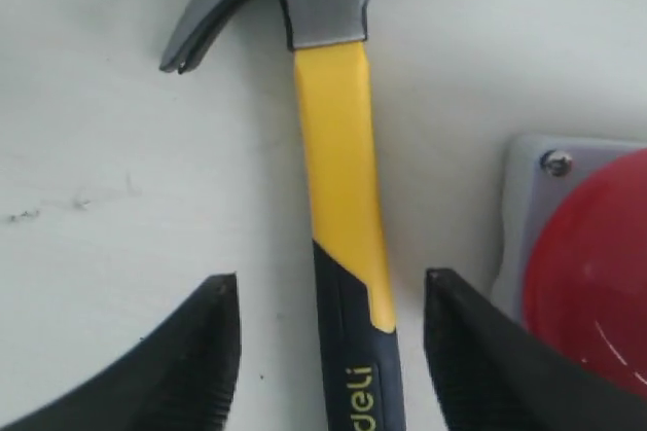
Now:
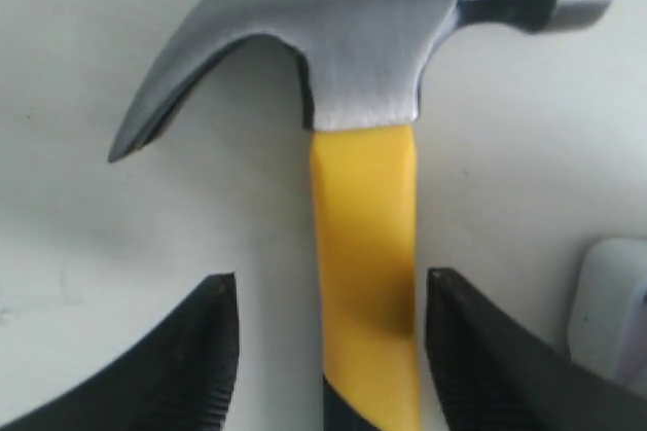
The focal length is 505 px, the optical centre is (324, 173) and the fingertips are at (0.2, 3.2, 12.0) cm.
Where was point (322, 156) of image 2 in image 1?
[300, 67]
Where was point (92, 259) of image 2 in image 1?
[147, 162]
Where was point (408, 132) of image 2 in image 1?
[360, 47]
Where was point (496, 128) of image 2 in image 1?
[432, 53]
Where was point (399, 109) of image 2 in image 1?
[351, 30]
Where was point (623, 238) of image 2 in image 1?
[531, 133]
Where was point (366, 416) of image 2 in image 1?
[344, 266]
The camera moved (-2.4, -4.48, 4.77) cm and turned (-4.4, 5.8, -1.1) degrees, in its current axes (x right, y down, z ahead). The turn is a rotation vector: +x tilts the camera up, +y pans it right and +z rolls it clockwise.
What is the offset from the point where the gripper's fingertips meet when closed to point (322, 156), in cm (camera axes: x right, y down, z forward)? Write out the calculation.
In image 1: (300, 67)
Lens distortion: small
Corrected for the turn = (300, 67) rotated by (4.4, -5.8, 1.1) degrees = (250, 24)
Parallax in y = 24 - 156 = -132 px
Pixels from centre = 24 - 173 = -149 px
Depth = (focal length * move down - pixels from centre * move ahead) / parallax = (505 * (-4.48) - (-149) * 4.77) / (-132) = (-2262.4 - (-710.73)) / (-132) = -1551.67 / (-132) = 11.8 cm
Right of the camera = (x - centre x) * depth / focal length = (322 - 324) * 11.8 / 505 = 0.0 cm
Down from the camera = (y - centre y) * depth / focal length = (156 - 173) * 11.8 / 505 = -0.4 cm
From the fingertips = (right, down, depth) - fingertips = (0.0, -0.4, 11.8) - (0.2, 3.2, 12.0) = (-0.2, -3.6, -0.2) cm
Between the fingers? no
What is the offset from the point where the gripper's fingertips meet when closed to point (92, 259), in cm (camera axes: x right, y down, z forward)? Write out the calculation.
In image 1: (147, 162)
Lens distortion: small
Corrected for the turn = (147, 162) rotated by (4.4, -5.8, 1.1) degrees = (87, 118)
Parallax in y = 118 - 259 = -141 px
Pixels from centre = 118 - 173 = -55 px
Depth = (focal length * move down - pixels from centre * move ahead) / parallax = (505 * (-4.48) - (-55) * 4.77) / (-141) = (-2262.4 - (-262.35)) / (-141) = -2000.05 / (-141) = 14.2 cm
Right of the camera = (x - centre x) * depth / focal length = (92 - 324) * 14.2 / 505 = -6.5 cm
Down from the camera = (y - centre y) * depth / focal length = (259 - 173) * 14.2 / 505 = 2.4 cm
From the fingertips = (right, down, depth) - fingertips = (-6.5, 2.4, 14.2) - (0.2, 3.2, 12.0) = (-6.7, -0.8, 2.2) cm
Between the fingers? no
